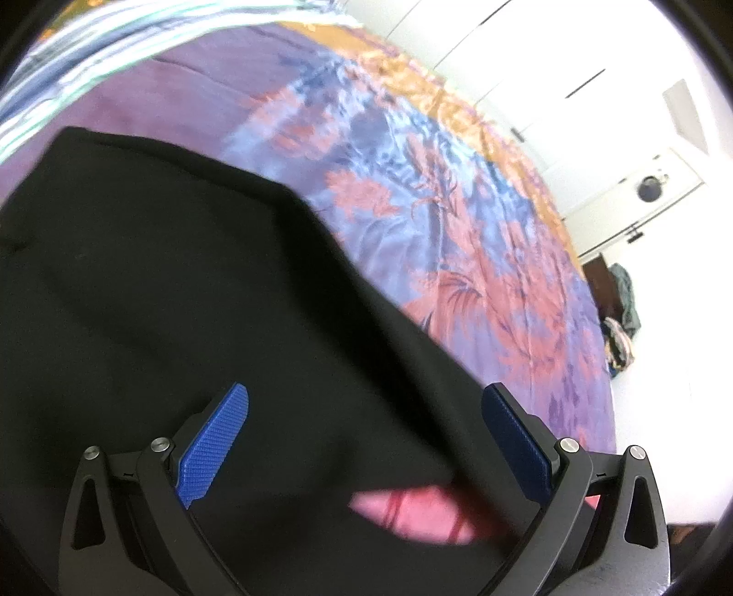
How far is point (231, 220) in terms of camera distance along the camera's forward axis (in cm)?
15.8

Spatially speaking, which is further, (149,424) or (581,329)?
(581,329)

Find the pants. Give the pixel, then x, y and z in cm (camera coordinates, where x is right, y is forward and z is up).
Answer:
(174, 284), at (-9.5, 11.9, 1.0)

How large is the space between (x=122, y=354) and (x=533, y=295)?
493 millimetres

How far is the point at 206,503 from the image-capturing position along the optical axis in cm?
9.1

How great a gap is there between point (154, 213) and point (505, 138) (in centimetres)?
138.6

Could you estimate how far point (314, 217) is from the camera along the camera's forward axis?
0.186m

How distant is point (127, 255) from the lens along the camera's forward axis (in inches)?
4.11

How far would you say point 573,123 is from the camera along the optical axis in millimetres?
1338

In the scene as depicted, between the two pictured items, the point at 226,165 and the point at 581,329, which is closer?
the point at 226,165

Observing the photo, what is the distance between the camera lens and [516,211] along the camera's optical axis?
1.726ft

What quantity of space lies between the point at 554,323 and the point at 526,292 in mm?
101

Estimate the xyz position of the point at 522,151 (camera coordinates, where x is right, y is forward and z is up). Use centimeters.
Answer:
(85.7, 118.4, 81.7)

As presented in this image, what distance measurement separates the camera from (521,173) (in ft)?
2.632

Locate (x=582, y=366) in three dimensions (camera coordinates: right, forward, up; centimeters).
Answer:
(44.0, 43.0, -12.5)

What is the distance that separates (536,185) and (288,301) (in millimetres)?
1145

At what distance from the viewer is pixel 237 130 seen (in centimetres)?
19.9

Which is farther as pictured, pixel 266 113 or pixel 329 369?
pixel 266 113
